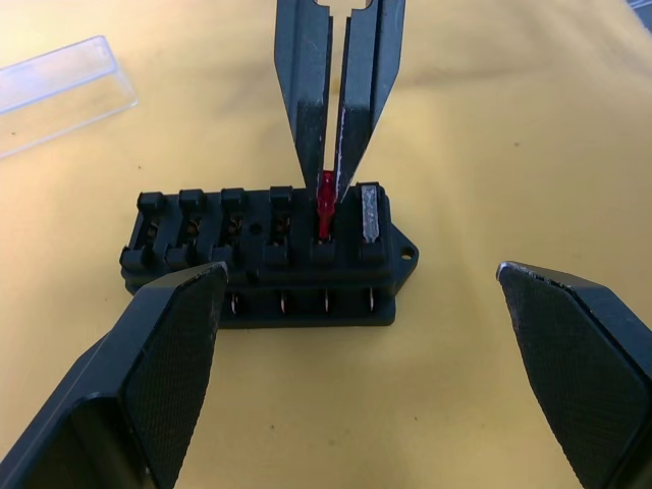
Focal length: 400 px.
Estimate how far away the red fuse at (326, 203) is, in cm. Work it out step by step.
Actual size ≈ 2.2 cm
Endpoints: (324, 240), (328, 170)
Size in the image = √((328 - 324)² + (240 - 170)²) = 70 px
Depth = focal length × actual size / size in the image = 400 × 2.2 / 70 = 12.6 cm
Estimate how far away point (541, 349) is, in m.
0.08
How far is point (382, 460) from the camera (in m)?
0.12
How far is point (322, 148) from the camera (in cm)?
11.2
